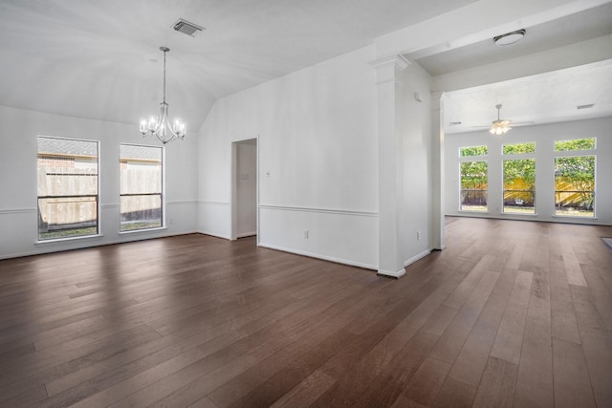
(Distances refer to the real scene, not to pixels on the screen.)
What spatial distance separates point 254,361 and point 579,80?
7.02 metres

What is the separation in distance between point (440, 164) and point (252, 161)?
4.04 meters

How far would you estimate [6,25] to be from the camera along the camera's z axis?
336 centimetres

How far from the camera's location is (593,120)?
833 centimetres

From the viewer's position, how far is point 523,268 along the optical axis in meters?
4.10

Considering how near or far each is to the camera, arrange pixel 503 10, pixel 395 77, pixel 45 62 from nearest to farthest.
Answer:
pixel 503 10, pixel 395 77, pixel 45 62

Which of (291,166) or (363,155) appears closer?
(363,155)

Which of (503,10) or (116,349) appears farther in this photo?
(503,10)

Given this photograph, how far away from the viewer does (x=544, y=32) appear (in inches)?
139

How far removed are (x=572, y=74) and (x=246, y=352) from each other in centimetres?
648

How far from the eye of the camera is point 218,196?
6699 mm

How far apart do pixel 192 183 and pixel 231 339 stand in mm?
5688

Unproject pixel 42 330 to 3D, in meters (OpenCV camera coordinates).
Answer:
(-2.20, 1.05, 2.40)

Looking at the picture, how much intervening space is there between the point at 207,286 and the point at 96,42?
353cm

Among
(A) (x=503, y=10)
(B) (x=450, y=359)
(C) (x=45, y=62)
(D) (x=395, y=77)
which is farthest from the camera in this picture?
(C) (x=45, y=62)

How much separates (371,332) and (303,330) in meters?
0.56

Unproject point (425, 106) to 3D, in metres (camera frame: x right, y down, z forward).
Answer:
(1.99, -1.63, 4.81)

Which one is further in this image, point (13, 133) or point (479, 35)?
point (13, 133)

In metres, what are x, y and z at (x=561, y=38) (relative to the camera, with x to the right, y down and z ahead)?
(3.27, -2.12, 3.69)

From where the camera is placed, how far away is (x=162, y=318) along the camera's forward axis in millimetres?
2602

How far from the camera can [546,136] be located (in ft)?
29.7

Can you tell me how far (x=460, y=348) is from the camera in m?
2.11

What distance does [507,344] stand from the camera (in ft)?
7.10
